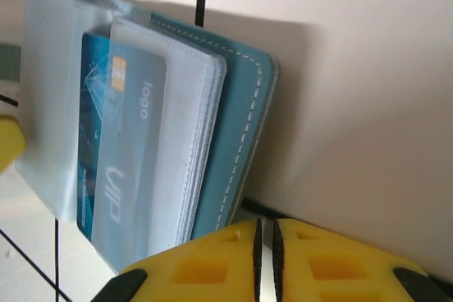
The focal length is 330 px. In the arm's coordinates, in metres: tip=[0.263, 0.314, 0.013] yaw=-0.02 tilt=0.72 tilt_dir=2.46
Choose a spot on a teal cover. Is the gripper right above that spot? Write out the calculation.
Teal cover: pixel (238, 138)
Where the gripper would land: (274, 233)
Error right in the picture ≈ -0.003 m
Error up in the picture ≈ 0.030 m
Picture right, in the arm's axes = (cos(yaw), sin(yaw)) = (cos(-0.02), sin(-0.02)) = (1.000, -0.020)
Picture up, in the arm's axes = (-sin(yaw), cos(yaw)) = (0.020, 1.000)
Move = error right * picture right + error up * picture up = -0.003 * (1.000, -0.020) + 0.030 * (0.020, 1.000) = (-0.002, 0.030) m
Goal = tip + move = (0.263, 0.314) + (-0.002, 0.030) = (0.261, 0.344) m
Length of the move = sqrt((-0.002)^2 + 0.030^2) = 0.030 m
Lined up (within 0.02 m)? 0.030 >= 0.02, so no
